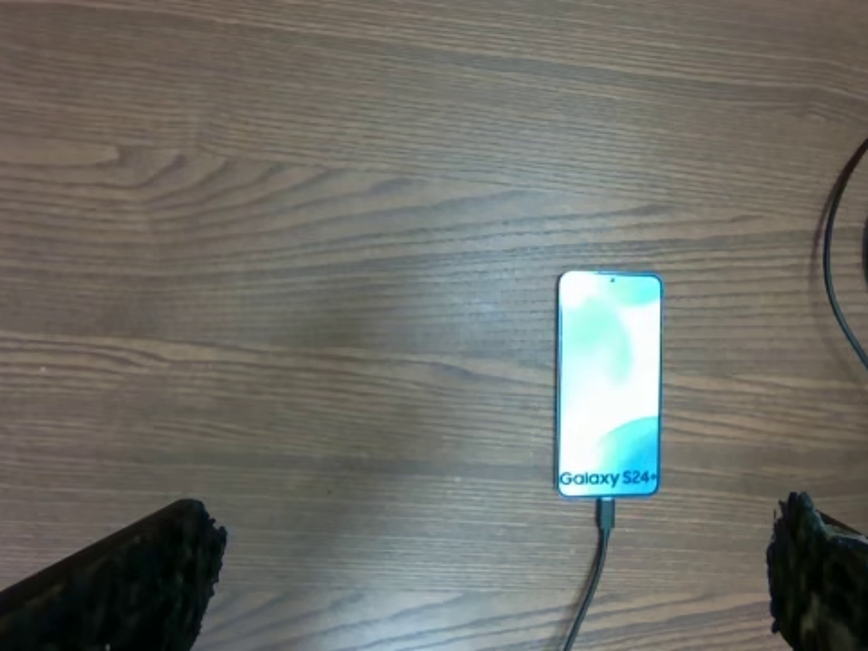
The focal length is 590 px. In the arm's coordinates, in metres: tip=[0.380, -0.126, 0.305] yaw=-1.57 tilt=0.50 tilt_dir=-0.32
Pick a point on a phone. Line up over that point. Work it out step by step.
Phone: at (606, 299)
Going straight down, the gripper lands at: (423, 383)
Offset right in the image ≈ 0.127 m
Offset up in the image ≈ 0.060 m
Image right, in the arm's axes = (cos(yaw), sin(yaw)) = (cos(-1.57), sin(-1.57)) = (0.001, -1.000)
Image up, in the arm's axes = (-sin(yaw), cos(yaw)) = (1.000, 0.001)
Move = offset right × image right + offset up × image up = 0.127 × (0.001, -1.000) + 0.060 × (1.000, 0.001) = (0.060, -0.127) m
Goal = tip + move = (0.380, -0.126) + (0.060, -0.127) = (0.440, -0.253) m
Distance to move = √(0.060² + (-0.127)²) = 0.140 m
Lined up before moving (within 0.02 m)? 0.140 ≥ 0.02, so no
